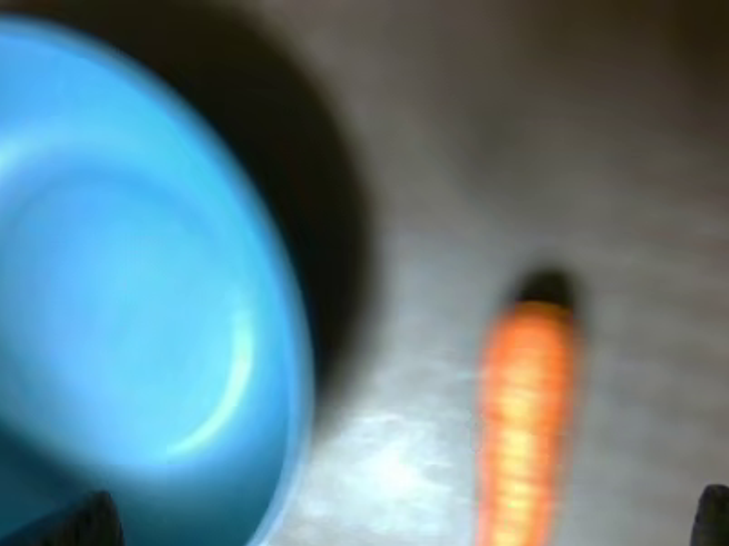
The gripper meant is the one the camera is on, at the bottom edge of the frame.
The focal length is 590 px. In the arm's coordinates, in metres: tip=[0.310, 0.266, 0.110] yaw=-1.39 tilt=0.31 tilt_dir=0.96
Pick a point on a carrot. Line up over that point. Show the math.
Carrot: at (530, 361)
Spot straight below the gripper: (469, 355)
Error right in the picture ≈ 0.021 m
Error up in the picture ≈ 0.005 m
Picture right, in the arm's axes = (cos(yaw), sin(yaw)) = (cos(-1.39), sin(-1.39)) = (0.180, -0.984)
Picture up, in the arm's axes = (-sin(yaw), cos(yaw)) = (0.984, 0.180)
Move = error right × picture right + error up × picture up = 0.021 × (0.180, -0.984) + 0.005 × (0.984, 0.180) = (0.009, -0.020) m
Target = tip + move = (0.310, 0.266) + (0.009, -0.020) = (0.319, 0.246) m
Distance to move = √(0.009² + (-0.020)²) = 0.022 m
Lined up before the move (within 0.02 m)? 0.022 ≥ 0.02, so no
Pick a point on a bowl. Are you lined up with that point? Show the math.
Bowl: at (66, 341)
Spot straight below the gripper: (469, 355)
Error right in the picture ≈ -0.168 m
Error up in the picture ≈ -0.005 m (as if seen from straight overhead; perspective puts the point's pixel above the landing spot)
Picture right, in the arm's axes = (cos(yaw), sin(yaw)) = (cos(-1.39), sin(-1.39)) = (0.180, -0.984)
Picture up, in the arm's axes = (-sin(yaw), cos(yaw)) = (0.984, 0.180)
Move = error right × picture right + error up × picture up = -0.168 × (0.180, -0.984) + (-0.005) × (0.984, 0.180) = (-0.035, 0.164) m
Target = tip + move = (0.310, 0.266) + (-0.035, 0.164) = (0.275, 0.430) m
Distance to move = √((-0.035)² + 0.164²) = 0.168 m
Lined up (within 0.02 m)? 0.168 ≥ 0.02, so no
